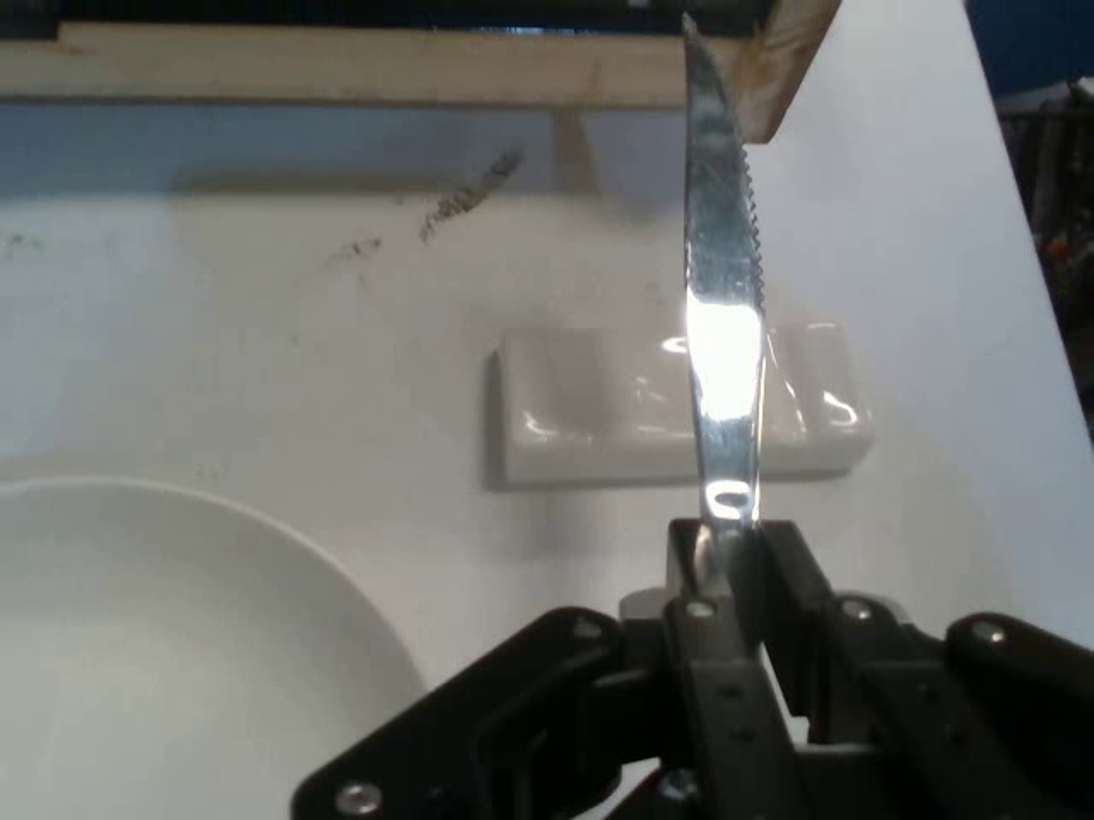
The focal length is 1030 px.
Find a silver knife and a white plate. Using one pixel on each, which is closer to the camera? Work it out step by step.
Silver knife: at (727, 337), depth ≈ 18.8 cm
White plate: at (195, 658), depth ≈ 25.7 cm
Depths: 18.8 < 25.7
Closer to the camera: silver knife
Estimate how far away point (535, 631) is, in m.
0.14
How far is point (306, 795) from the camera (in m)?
0.10
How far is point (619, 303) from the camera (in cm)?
32.1
